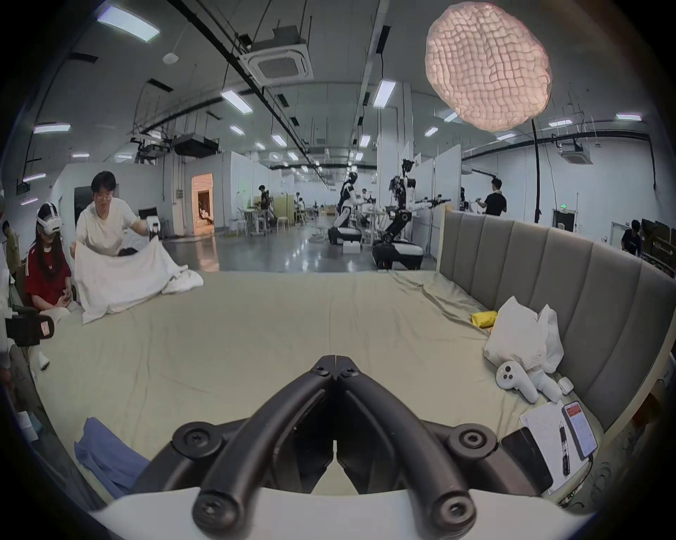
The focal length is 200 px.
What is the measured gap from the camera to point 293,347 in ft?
1.59

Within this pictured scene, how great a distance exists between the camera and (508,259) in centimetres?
52.2

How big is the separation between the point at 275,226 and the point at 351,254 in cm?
372.3

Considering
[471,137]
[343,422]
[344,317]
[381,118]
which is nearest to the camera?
[343,422]

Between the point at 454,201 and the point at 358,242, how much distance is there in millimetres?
1821

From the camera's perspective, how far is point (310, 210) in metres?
6.49

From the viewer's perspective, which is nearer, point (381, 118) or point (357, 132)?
point (381, 118)

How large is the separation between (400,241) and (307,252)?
1642 millimetres

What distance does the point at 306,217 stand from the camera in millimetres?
6443

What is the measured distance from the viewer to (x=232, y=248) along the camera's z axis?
12.915ft

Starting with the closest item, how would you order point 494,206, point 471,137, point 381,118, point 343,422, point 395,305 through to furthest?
point 343,422
point 395,305
point 494,206
point 381,118
point 471,137

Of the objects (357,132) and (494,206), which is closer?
(494,206)

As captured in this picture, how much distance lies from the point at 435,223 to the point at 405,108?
4477 millimetres

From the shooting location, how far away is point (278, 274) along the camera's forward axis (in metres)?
1.01

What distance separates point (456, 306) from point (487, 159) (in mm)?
8314

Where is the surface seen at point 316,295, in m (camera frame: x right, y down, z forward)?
(-0.085, 0.101, 0.783)

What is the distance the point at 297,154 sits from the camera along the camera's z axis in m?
6.51

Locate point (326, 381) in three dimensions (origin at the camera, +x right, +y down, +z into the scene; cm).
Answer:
(-0.5, 5.0, 8.1)

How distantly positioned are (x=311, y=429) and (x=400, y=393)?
36.1 centimetres

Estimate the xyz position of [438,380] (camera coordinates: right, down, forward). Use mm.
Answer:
(223, 245, 364)

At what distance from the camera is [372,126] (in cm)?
548.0

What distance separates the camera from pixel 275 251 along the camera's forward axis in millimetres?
3664

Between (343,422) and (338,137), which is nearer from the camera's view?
(343,422)
